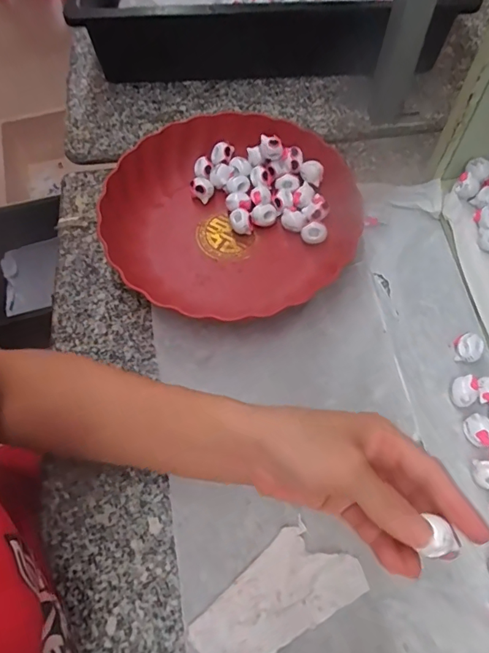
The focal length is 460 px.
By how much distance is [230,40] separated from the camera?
0.532m

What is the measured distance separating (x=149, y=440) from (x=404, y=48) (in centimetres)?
45.9

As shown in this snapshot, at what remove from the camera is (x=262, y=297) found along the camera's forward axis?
16.98 inches

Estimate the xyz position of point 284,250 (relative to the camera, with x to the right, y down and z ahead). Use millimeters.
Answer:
(41, -77, 464)

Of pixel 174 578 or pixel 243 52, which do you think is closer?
pixel 174 578

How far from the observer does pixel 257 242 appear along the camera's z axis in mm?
475

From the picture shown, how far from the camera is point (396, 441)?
268 millimetres

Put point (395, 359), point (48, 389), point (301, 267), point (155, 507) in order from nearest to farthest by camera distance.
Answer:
point (48, 389) → point (155, 507) → point (395, 359) → point (301, 267)

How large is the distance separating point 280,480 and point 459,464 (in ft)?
0.602

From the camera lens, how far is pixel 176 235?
0.479 meters

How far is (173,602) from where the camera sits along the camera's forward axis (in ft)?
1.086

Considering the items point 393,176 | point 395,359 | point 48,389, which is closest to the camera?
point 48,389

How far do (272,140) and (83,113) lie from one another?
25.5 centimetres

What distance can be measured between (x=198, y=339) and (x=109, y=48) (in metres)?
0.382

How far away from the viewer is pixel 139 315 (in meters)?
0.438

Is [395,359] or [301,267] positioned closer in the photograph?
[395,359]

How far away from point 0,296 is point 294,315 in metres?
1.192

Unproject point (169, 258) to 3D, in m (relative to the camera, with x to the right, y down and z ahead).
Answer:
(-0.076, -0.070, 0.465)

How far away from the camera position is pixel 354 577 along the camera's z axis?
332 mm

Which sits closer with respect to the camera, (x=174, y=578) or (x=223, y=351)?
(x=174, y=578)

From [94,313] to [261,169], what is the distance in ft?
0.760

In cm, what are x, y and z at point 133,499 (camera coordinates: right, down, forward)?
(-8.8, 13.7, 36.2)

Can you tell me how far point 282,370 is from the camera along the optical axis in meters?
0.410
